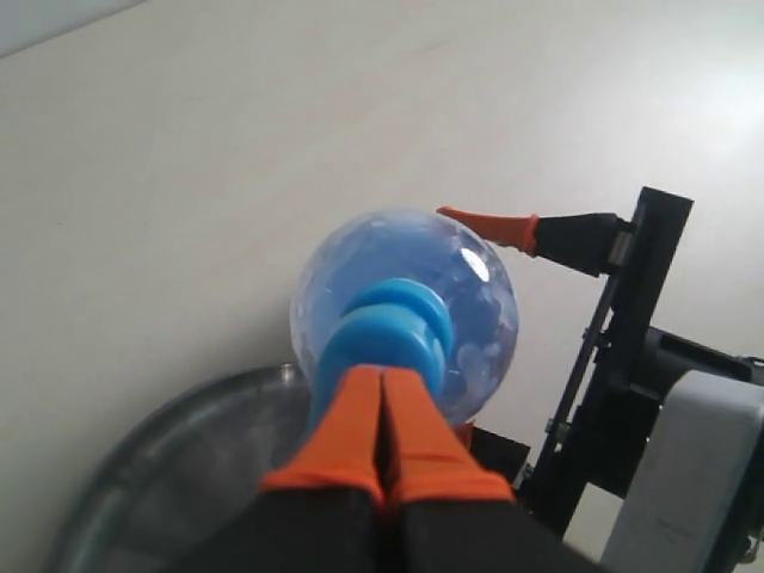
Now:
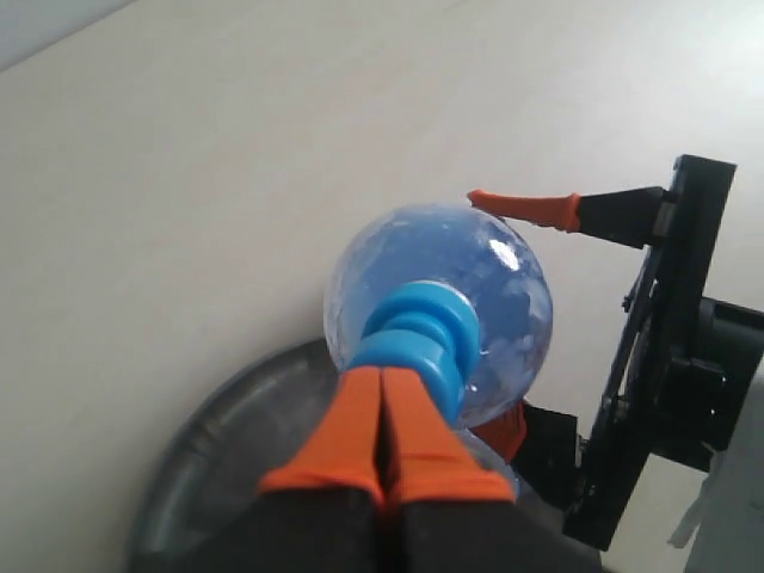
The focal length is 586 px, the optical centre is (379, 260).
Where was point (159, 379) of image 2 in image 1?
[92, 397]
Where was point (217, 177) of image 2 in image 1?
[179, 189]
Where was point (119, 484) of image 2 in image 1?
[37, 509]
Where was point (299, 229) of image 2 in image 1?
[259, 250]
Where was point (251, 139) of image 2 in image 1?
[218, 153]
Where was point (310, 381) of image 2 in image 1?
[256, 410]
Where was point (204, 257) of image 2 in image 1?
[156, 271]
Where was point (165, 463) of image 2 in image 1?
[88, 490]
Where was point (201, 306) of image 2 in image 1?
[146, 322]
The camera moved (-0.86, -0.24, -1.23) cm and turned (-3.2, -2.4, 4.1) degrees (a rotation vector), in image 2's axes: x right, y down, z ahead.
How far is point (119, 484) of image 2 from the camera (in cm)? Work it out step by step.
Match in image 1: (37, 509)
Lens distortion: small
Without the rotation = (37, 509) rotated by (3.2, 2.4, -4.1) degrees = (93, 488)
Parallax in x = 93 - 119 = -26 px
Pixels from centre = 93 - 379 = -286 px
Depth = (focal length * move right - pixels from centre * move ahead) / parallax = (586 * (-0.86) - (-286) * (-1.23)) / (-26) = (-503.96 - 351.78) / (-26) = -855.74 / (-26) = 32.9 cm
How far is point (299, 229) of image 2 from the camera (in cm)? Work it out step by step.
Match in image 1: (259, 250)
Lens distortion: small
Without the rotation = (259, 250) rotated by (3.2, 2.4, -4.1) degrees = (283, 225)
Parallax in x = 283 - 299 = -16 px
Pixels from centre = 283 - 379 = -96 px
Depth = (focal length * move right - pixels from centre * move ahead) / parallax = (586 * (-0.86) - (-96) * (-1.23)) / (-16) = (-503.96 - 118.08) / (-16) = -622.04 / (-16) = 38.9 cm
